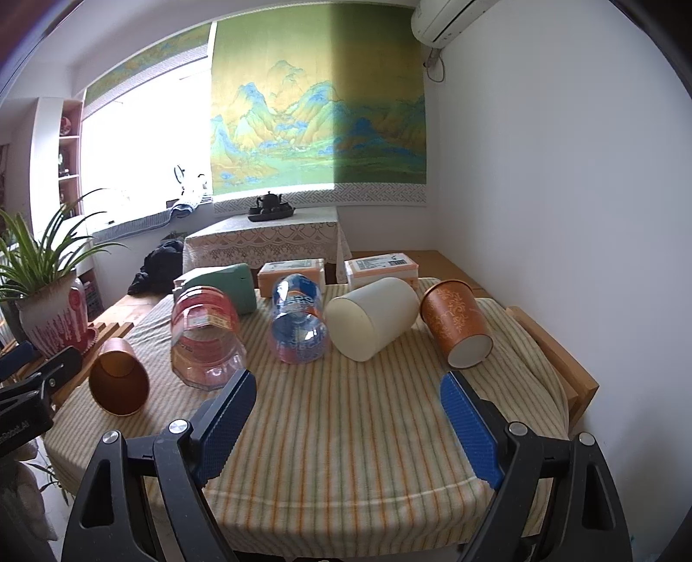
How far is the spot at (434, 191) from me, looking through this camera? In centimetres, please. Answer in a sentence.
The camera is separated from the spot at (434, 191) by 165.9 centimetres.
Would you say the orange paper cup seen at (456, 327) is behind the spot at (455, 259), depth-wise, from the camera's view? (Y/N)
N
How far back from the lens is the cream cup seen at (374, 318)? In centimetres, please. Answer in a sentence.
The distance between the lens and the cream cup seen at (374, 318) is 25.7 centimetres.
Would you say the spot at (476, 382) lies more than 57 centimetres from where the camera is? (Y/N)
N
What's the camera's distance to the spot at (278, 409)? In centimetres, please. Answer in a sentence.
Along the camera's viewing axis, the spot at (278, 409) is 22.8 centimetres out.
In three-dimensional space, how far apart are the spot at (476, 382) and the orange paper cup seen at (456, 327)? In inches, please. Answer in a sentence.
The real-world distance between the spot at (476, 382) and the orange paper cup seen at (456, 327) is approximately 2.4 inches.
